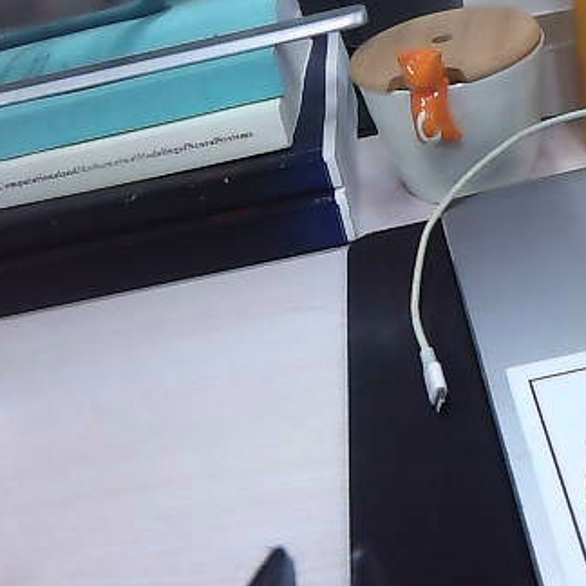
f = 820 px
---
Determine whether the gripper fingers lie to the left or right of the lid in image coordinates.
left

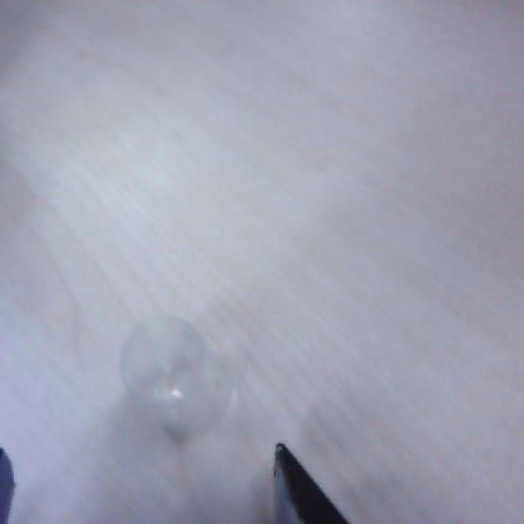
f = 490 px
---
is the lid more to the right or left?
left

